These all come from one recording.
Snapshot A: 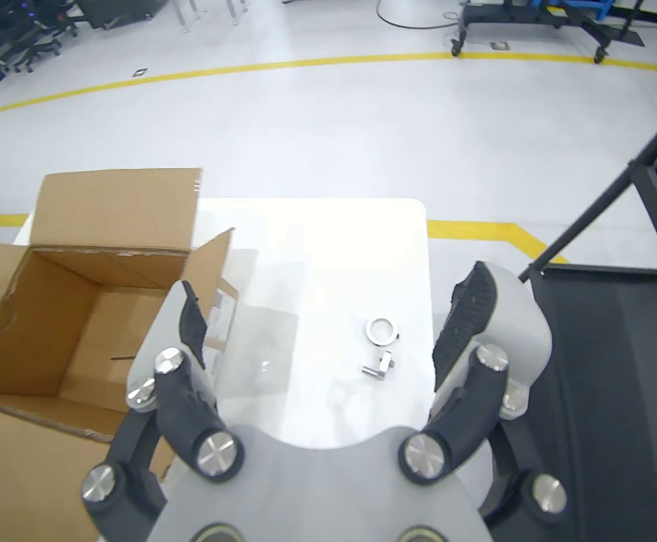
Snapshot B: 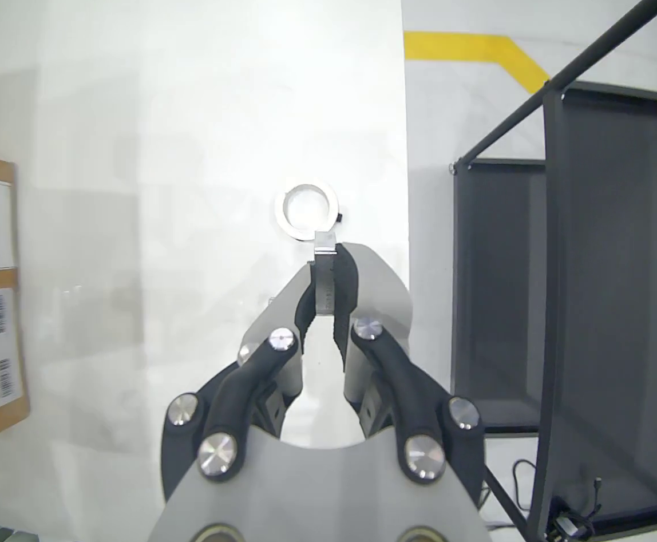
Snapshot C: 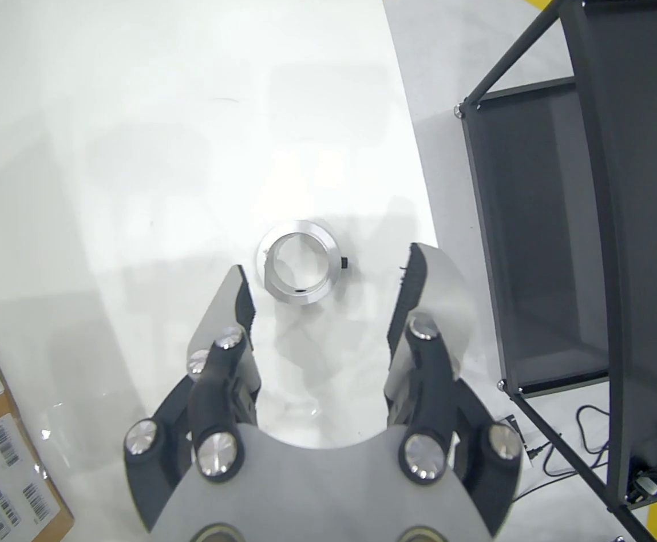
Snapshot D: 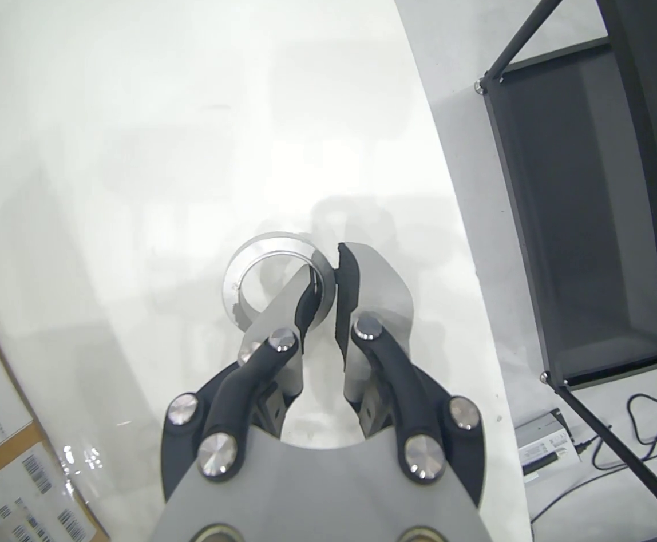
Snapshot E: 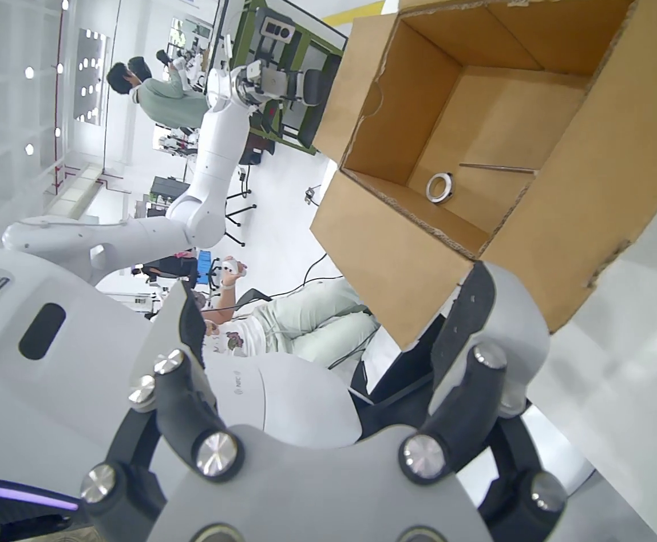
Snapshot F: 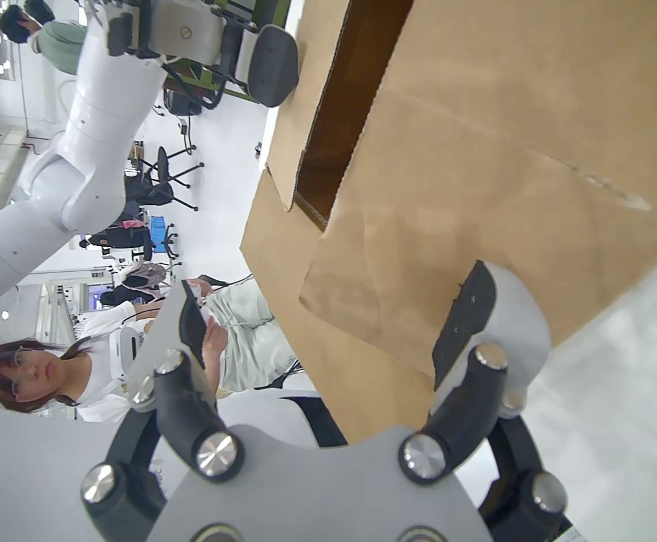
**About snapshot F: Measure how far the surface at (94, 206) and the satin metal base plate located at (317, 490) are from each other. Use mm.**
About 468 mm apart.

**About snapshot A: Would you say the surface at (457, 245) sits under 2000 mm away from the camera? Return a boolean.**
True

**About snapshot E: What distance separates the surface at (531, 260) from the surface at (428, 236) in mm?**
Around 124 mm.

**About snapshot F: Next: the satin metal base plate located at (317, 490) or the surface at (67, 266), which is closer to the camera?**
The closer one is the satin metal base plate located at (317, 490).

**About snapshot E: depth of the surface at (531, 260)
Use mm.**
Estimated at 178 mm.

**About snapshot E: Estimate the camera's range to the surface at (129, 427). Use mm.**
Roughly 71 mm from the viewpoint.

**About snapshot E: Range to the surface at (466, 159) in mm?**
Approximately 426 mm.

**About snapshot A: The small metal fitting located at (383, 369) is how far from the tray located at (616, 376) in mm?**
576 mm

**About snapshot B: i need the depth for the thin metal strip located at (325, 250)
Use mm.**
That's 117 mm.

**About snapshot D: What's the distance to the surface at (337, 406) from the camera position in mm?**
The depth is 164 mm.

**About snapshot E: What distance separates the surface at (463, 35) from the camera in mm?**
It's 320 mm away.

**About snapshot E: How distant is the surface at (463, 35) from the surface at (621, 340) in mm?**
Close to 407 mm.

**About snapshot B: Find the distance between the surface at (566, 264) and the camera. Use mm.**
Looks like 421 mm.

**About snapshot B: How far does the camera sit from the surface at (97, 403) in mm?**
Roughly 232 mm from the viewpoint.

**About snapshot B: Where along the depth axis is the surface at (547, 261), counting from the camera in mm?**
Roughly 439 mm from the viewpoint.

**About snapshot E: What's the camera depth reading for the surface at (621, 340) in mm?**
Approximately 262 mm.

